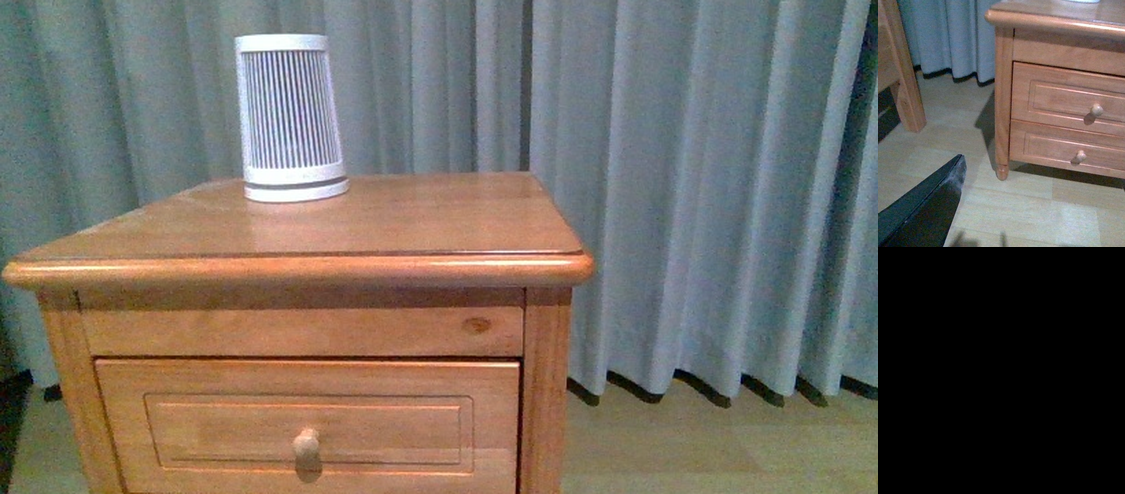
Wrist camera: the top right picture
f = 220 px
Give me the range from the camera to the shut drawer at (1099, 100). about 45.7 centimeters
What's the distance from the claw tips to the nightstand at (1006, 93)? about 38.5 centimeters
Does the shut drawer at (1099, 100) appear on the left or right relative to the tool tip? right
